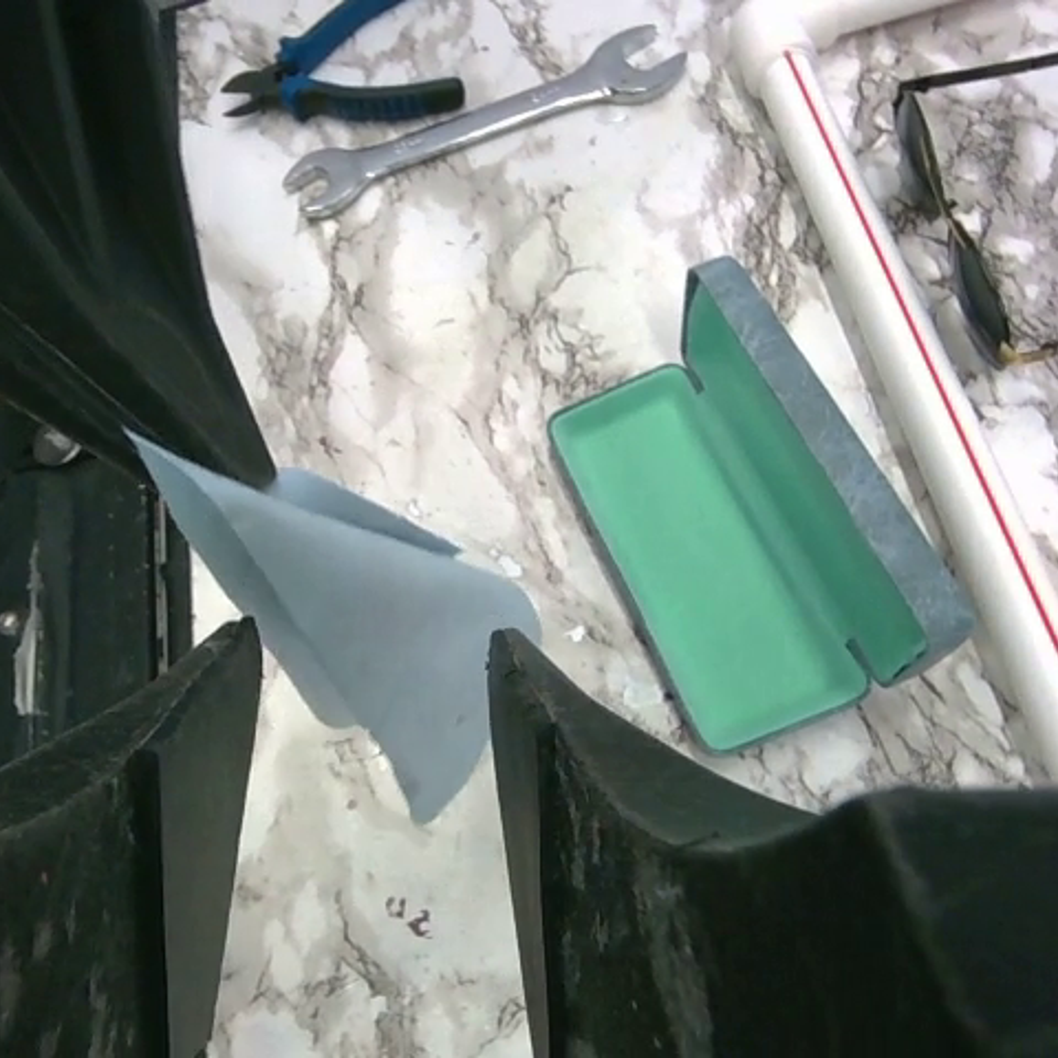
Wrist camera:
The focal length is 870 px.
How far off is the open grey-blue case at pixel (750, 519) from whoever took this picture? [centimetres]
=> 35.5 centimetres
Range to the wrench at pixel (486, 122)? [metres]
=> 0.475 metres
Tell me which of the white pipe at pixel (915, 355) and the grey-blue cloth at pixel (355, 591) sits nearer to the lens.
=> the grey-blue cloth
